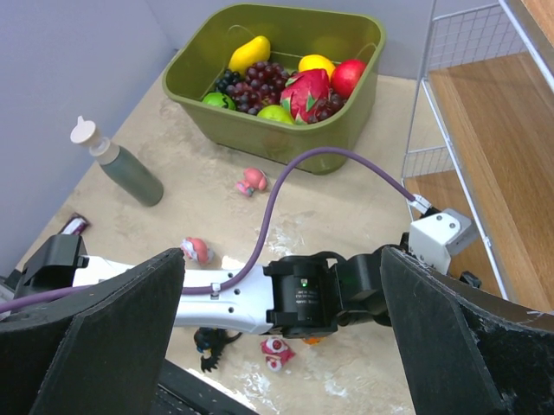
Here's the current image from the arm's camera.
What's the depth to pixel column 61, row 163? Measure in m. Leave out the unit.
0.788
which one is more distant pixel column 298, row 260 or pixel column 444, row 367
pixel column 298, row 260
Distance of pixel column 203, row 289 from the lens? Measure in m. Leave out the unit.
0.323
What's the range from the camera to pixel column 87, row 104? Measure in m. Leave out the unit.
0.806
Where along the depth axis is pixel column 343, row 138, counting from the camera? Measure in m. Leave out the unit.
0.574
the camera and pixel column 493, row 389 less than 0.042 m apart? (Y/N)
N
